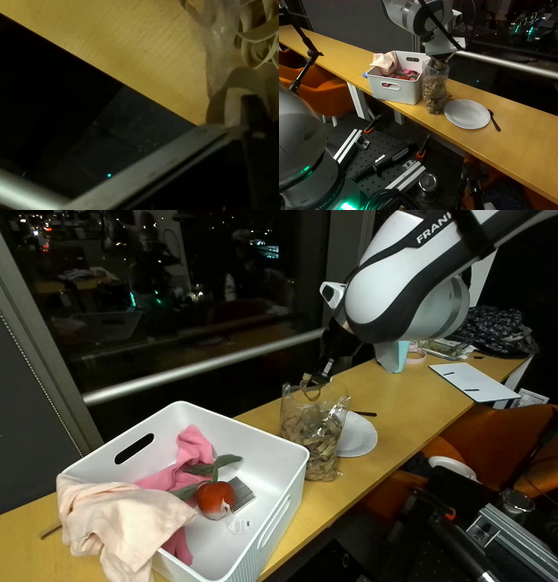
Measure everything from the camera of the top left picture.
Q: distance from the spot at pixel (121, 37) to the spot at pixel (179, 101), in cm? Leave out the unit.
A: 12.9
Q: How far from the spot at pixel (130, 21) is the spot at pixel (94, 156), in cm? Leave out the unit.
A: 166.8
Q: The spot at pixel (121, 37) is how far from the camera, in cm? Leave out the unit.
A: 47.3
